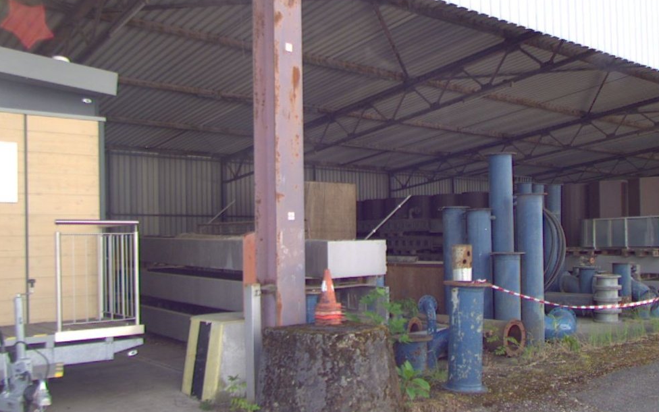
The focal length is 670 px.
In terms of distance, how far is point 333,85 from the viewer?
15825 mm

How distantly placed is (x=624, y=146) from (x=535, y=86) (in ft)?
38.4

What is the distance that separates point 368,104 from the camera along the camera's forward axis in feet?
53.7

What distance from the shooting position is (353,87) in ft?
52.9

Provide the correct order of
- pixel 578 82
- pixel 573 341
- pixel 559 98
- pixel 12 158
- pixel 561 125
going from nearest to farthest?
pixel 12 158 < pixel 573 341 < pixel 578 82 < pixel 559 98 < pixel 561 125

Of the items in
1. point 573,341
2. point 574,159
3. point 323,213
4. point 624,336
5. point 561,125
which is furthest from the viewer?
point 574,159

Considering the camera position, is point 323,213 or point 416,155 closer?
point 323,213

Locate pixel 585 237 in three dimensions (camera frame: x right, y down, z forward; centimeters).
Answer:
(572, 69, 1500)

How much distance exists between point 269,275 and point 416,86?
36.8 ft

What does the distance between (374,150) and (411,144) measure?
1.34 meters

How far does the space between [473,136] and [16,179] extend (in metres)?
18.0

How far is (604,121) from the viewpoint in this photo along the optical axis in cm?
2182

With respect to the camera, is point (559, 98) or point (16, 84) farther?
point (559, 98)

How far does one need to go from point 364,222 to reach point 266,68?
14.6 m

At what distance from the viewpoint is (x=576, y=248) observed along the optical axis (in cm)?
1475

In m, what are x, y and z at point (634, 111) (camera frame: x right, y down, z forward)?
(9.46, -2.82, 20.91)

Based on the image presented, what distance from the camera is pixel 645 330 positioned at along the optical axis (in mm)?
9523

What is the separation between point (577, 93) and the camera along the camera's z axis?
18215 millimetres

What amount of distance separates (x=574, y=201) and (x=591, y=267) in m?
4.68

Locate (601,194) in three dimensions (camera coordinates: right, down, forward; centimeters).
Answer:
(644, -25, 1588)

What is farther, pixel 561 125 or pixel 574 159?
pixel 574 159

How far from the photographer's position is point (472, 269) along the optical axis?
8.82 meters

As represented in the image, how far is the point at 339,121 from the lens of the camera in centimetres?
1912
